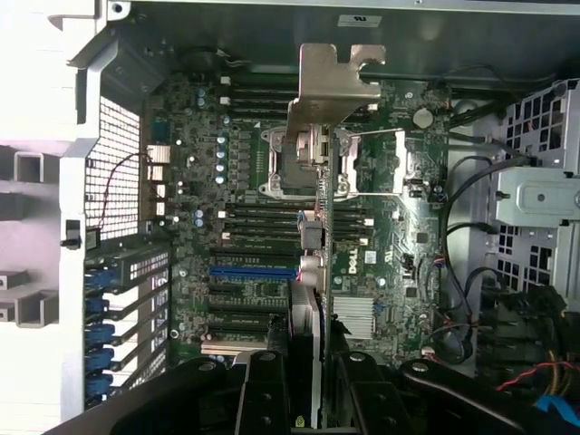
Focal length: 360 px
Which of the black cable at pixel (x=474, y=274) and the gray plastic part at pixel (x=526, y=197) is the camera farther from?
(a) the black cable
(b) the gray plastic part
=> (a)
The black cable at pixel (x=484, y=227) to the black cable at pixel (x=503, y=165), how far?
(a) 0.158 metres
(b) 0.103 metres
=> (b)
